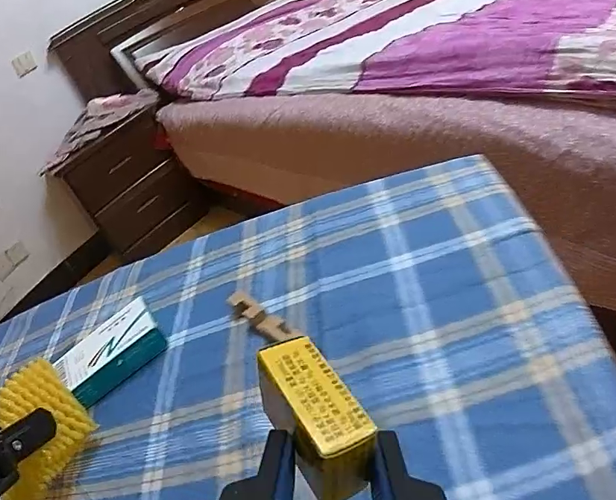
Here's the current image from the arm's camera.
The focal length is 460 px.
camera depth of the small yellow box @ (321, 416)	106 mm
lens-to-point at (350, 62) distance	964 mm
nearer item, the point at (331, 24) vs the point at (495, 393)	the point at (495, 393)
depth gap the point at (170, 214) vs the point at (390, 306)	1504 mm
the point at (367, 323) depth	240 mm
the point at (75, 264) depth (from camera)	1873 mm
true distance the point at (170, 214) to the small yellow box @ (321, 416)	1739 mm
